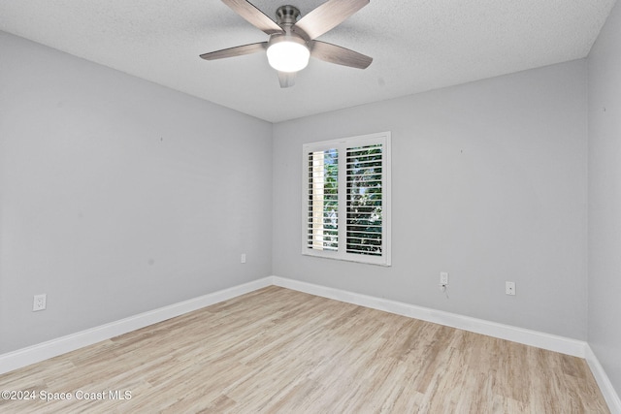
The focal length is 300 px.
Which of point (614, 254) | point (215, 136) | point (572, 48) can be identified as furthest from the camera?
point (215, 136)

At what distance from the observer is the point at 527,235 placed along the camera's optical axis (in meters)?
2.66

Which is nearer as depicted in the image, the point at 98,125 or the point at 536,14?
the point at 536,14

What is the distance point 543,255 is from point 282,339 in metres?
2.43

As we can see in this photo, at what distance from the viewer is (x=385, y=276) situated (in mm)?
3477

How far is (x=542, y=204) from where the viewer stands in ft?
8.50

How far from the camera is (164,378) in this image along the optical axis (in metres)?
2.09

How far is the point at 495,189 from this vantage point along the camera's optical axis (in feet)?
9.23

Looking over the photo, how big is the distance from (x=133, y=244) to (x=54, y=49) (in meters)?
1.76

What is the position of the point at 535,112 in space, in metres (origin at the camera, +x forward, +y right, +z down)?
(2.62, 1.99, -0.84)

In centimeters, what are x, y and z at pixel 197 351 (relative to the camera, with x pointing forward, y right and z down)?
(248, -95, 121)

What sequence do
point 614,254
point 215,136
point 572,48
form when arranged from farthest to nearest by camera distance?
1. point 215,136
2. point 572,48
3. point 614,254

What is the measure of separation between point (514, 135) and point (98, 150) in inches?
149

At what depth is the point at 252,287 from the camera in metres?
4.15

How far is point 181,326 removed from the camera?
2.99 meters

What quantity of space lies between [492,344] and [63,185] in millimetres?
3928

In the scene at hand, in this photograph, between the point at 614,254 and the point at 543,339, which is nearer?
the point at 614,254

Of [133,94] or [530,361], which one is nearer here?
[530,361]

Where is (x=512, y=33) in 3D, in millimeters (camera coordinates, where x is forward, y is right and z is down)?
(2105, 1441, -1237)

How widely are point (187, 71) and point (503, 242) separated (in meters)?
3.37

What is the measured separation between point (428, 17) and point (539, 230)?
202 centimetres

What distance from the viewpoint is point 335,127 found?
3.92m

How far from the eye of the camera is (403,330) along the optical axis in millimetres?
2924
